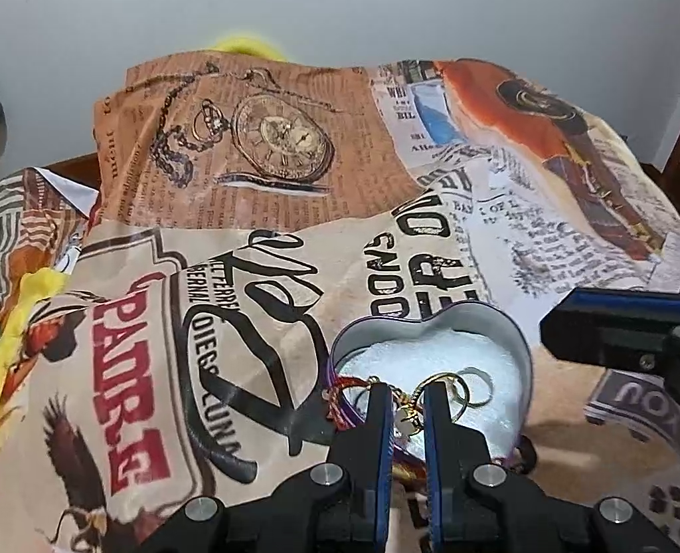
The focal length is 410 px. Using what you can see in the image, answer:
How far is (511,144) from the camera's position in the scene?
0.50 m

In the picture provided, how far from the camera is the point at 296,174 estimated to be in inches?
17.47

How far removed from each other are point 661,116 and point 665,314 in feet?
7.29

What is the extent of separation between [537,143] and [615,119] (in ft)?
4.89

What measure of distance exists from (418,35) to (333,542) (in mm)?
1405

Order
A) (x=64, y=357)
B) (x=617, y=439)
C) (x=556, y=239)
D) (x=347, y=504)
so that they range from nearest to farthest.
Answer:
1. (x=347, y=504)
2. (x=617, y=439)
3. (x=64, y=357)
4. (x=556, y=239)

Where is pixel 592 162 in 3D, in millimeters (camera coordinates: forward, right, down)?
(481, 349, -168)

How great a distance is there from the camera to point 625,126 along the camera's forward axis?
151.5 cm

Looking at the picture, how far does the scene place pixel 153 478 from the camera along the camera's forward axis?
15.6 centimetres

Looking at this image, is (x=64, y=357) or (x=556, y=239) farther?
(x=556, y=239)

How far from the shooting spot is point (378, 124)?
1.818ft

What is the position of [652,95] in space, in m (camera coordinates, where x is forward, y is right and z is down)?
(1.388, 1.444, -0.910)

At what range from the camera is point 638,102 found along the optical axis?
1.42 m

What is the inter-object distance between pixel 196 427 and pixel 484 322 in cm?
15.8

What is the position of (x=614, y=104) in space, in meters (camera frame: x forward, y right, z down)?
(1.424, 1.203, -0.810)

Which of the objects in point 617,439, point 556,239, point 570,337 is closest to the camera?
point 570,337

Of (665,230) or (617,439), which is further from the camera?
(665,230)

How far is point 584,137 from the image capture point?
51.5 cm

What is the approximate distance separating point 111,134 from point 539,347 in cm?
47.7

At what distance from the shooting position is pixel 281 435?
0.624ft

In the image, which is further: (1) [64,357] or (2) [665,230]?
(2) [665,230]

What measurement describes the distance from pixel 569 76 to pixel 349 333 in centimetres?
166.4

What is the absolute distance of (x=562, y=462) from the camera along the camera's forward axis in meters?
0.16
